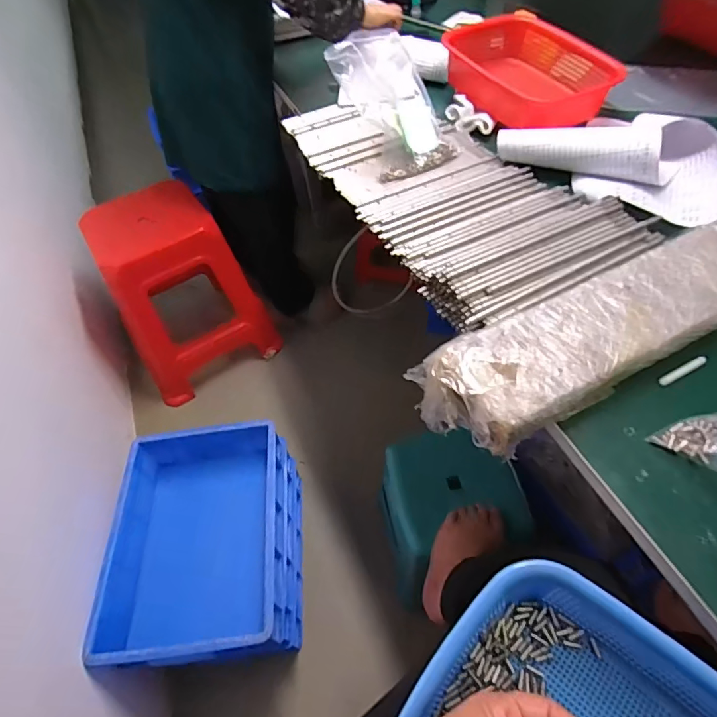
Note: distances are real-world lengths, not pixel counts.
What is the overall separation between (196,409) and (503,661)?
121.1 centimetres

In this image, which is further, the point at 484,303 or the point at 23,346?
the point at 23,346

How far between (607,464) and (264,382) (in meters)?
1.173

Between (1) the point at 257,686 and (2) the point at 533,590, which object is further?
(1) the point at 257,686

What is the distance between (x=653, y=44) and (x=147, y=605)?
1.466 m

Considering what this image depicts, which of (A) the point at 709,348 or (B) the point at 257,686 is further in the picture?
(B) the point at 257,686

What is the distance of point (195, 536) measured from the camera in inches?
36.51

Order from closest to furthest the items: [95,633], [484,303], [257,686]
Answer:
[484,303] → [95,633] → [257,686]

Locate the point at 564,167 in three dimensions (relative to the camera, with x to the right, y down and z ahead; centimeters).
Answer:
(30.1, -27.9, 67.8)

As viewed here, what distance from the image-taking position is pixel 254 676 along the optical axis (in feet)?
3.040

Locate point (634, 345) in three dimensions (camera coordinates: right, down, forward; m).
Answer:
(0.267, -0.012, 0.448)

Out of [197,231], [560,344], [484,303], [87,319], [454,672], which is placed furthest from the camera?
[87,319]

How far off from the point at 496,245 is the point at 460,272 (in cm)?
7.5

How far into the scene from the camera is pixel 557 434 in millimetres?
442

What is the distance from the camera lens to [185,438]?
99.3 centimetres

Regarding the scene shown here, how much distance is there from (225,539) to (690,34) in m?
1.328

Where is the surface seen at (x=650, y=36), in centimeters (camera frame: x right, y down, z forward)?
(58.6, -64.6, 92.9)

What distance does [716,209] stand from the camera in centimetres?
56.0

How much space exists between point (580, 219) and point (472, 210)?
5.71 inches

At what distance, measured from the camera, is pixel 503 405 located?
416 mm

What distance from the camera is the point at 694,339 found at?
0.480 meters

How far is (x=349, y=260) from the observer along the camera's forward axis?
148.3 cm

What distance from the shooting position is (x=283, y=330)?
1.529m
